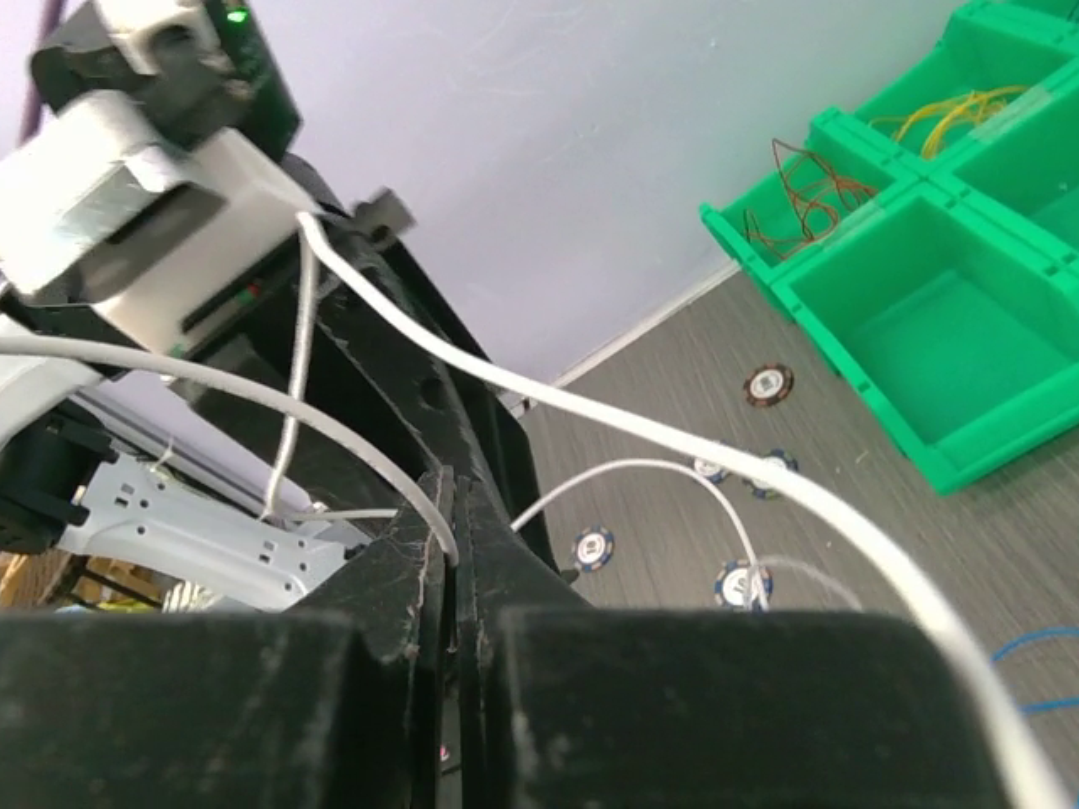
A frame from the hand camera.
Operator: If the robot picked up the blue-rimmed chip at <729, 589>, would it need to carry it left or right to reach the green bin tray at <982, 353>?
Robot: right
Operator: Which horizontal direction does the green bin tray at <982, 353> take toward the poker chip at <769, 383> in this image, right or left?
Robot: left
